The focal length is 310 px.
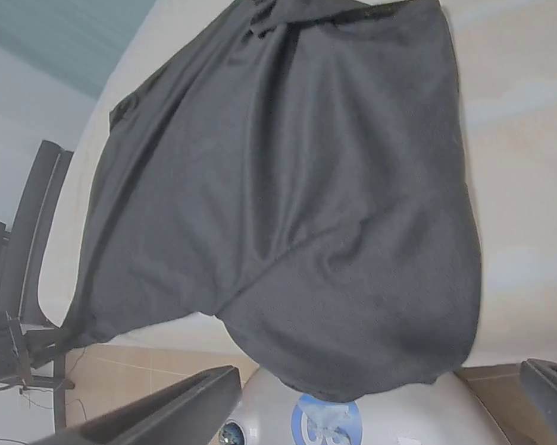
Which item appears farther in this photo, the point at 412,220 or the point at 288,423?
the point at 288,423

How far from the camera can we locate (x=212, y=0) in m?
0.494

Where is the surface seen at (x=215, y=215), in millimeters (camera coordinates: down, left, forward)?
(-5, 46, 233)

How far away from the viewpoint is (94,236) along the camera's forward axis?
17.83 inches

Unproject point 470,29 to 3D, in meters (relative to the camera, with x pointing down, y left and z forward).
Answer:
(-0.113, -0.103, 0.134)

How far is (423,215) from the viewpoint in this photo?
0.410 ft

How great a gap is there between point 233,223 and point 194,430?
149 millimetres

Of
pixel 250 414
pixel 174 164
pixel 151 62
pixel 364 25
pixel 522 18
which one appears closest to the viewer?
pixel 522 18

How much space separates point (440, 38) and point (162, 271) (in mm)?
276

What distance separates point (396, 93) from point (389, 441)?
31.6 cm

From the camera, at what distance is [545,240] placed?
8.8cm

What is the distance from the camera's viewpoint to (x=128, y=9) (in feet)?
5.273

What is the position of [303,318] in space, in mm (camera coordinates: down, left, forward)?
(51, -12, 162)

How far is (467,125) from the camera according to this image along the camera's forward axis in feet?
0.399

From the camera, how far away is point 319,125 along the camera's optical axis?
186 mm

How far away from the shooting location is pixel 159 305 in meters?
0.272

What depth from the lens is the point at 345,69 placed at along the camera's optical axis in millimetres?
189

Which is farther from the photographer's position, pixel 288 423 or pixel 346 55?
pixel 288 423

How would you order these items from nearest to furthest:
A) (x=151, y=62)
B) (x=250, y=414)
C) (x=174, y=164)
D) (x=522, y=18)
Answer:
(x=522, y=18), (x=174, y=164), (x=250, y=414), (x=151, y=62)

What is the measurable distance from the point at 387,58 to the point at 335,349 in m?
0.171

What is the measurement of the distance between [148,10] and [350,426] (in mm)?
2150

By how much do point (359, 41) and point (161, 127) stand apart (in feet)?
0.916

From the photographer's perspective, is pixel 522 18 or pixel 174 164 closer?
pixel 522 18
